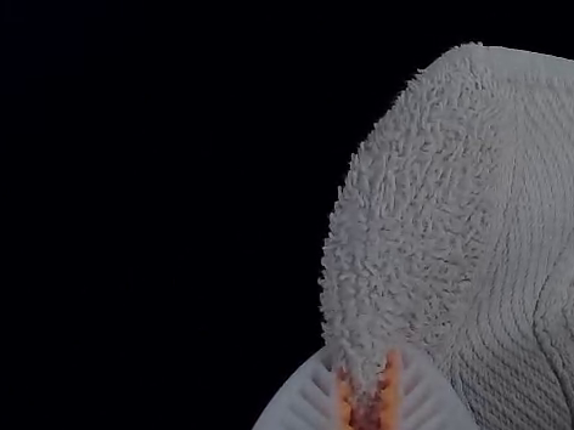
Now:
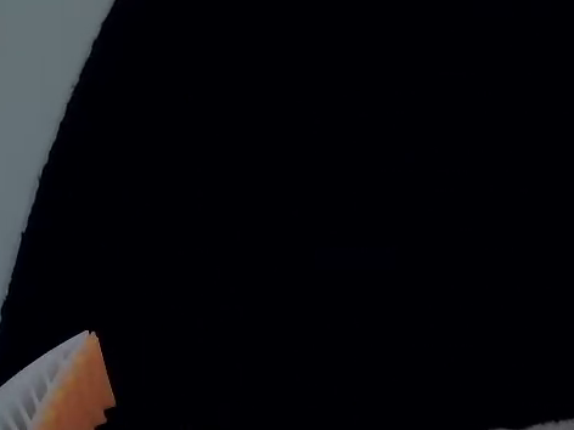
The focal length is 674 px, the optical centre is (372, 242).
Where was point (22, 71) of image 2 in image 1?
out of view
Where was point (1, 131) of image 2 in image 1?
out of view
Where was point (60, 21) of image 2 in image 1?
out of view
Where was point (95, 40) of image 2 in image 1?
out of view
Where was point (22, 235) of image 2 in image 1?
out of view
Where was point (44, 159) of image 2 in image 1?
out of view
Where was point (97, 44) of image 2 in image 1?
out of view
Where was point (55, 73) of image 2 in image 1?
out of view
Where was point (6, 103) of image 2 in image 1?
out of view
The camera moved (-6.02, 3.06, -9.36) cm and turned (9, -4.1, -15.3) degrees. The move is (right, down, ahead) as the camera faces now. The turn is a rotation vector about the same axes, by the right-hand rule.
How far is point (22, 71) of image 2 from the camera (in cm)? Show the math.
Same point in image 1: out of view, so can't triangulate
Depth ≈ 35.9 cm
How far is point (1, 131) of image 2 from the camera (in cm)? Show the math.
Same point in image 1: out of view, so can't triangulate
Depth ≈ 32.5 cm
